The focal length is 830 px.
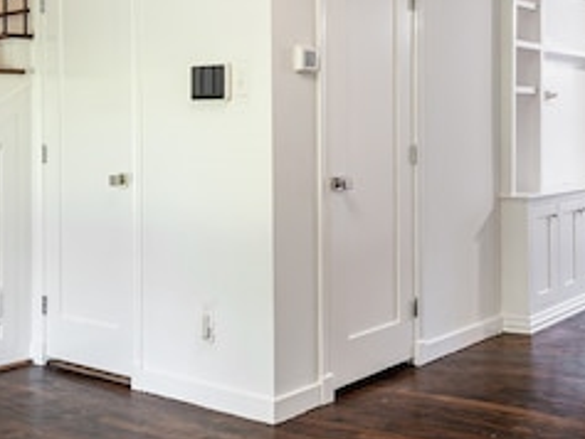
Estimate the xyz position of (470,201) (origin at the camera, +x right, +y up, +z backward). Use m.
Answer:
(1.05, 0.11, -4.78)

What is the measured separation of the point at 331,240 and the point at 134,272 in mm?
1022

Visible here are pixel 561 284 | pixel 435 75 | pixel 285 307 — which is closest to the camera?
pixel 285 307

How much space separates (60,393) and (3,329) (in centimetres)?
69

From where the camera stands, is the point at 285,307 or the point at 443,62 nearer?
the point at 285,307

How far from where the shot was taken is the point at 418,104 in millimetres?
4373

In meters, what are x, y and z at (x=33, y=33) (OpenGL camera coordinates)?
(-1.36, 1.03, -4.89)

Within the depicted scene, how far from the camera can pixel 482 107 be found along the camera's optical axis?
4.80 m

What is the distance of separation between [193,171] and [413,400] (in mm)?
1479

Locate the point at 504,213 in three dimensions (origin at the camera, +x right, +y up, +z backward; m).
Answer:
(1.32, 0.03, -5.01)

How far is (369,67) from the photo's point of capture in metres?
4.09

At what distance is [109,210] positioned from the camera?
4.50 m

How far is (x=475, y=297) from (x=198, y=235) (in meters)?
1.77

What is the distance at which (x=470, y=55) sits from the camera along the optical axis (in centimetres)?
469

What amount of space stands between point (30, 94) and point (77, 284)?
1.08m

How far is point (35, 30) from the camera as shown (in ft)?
16.0

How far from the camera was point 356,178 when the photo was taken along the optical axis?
407 centimetres

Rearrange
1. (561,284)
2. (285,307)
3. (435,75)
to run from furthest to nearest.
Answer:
(561,284) → (435,75) → (285,307)

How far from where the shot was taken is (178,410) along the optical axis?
13.2ft

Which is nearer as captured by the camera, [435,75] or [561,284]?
[435,75]

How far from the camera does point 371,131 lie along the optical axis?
413cm

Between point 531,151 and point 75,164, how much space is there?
2718 millimetres
